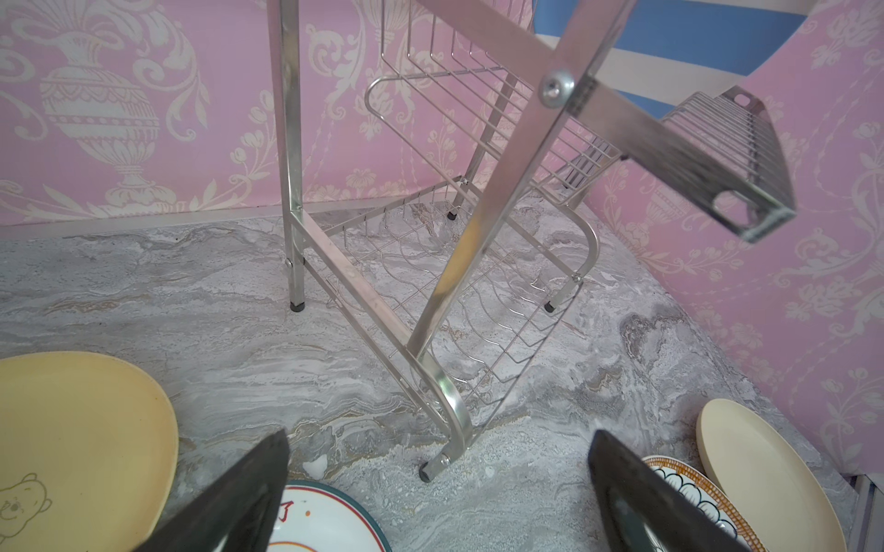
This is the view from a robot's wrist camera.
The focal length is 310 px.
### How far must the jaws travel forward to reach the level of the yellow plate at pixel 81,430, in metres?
0.110

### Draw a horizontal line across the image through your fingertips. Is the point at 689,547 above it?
no

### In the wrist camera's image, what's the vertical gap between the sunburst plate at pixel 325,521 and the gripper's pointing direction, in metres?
down: 0.202

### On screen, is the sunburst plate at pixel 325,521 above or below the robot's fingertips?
below

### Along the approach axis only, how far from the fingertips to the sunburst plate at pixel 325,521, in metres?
0.082

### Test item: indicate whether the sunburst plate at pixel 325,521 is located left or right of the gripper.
left

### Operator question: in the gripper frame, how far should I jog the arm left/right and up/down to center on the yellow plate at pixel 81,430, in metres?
left: 0.285 and down: 0.131

